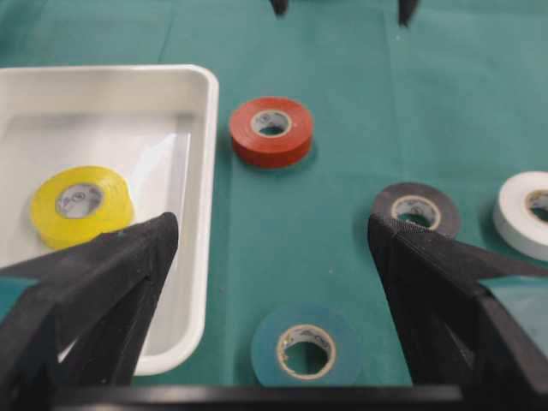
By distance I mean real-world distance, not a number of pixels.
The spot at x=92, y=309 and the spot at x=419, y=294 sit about 7 cm from each other.
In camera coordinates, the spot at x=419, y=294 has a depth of 12 cm.
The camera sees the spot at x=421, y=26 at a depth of 62 cm.
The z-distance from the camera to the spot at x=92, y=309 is 11 cm.
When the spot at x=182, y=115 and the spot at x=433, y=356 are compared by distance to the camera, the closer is the spot at x=433, y=356.
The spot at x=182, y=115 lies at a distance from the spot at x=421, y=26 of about 30 cm.
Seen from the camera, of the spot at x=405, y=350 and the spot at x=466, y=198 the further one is the spot at x=466, y=198.
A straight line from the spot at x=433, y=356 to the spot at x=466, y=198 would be 36 cm long.
